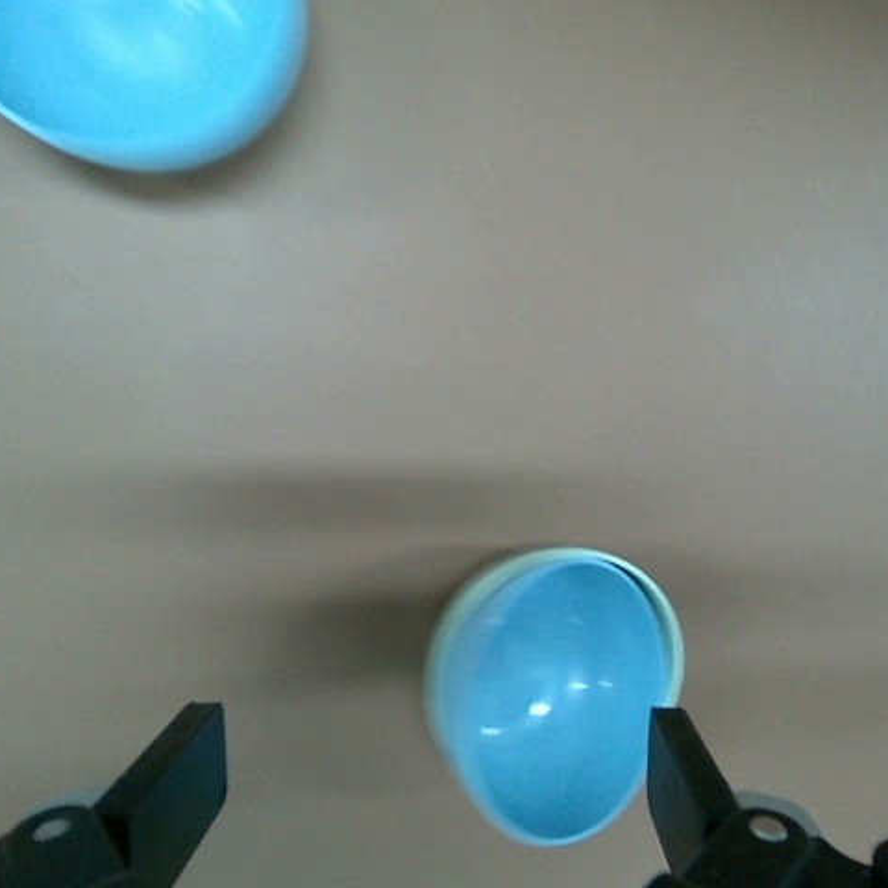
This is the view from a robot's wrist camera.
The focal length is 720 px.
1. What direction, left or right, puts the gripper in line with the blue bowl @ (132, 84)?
Left, as far as I can tell.
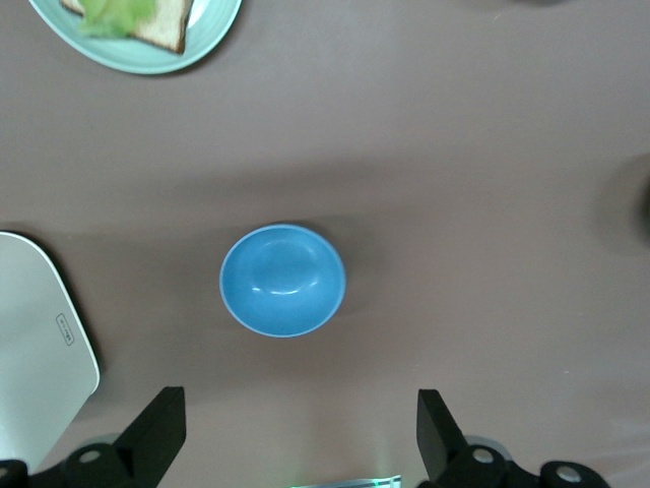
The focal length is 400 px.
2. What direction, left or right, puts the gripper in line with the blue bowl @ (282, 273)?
Left, as far as I can tell.
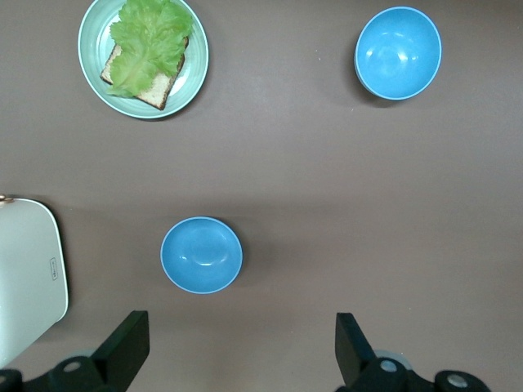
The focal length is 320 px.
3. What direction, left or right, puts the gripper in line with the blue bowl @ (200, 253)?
Left, as far as I can tell.
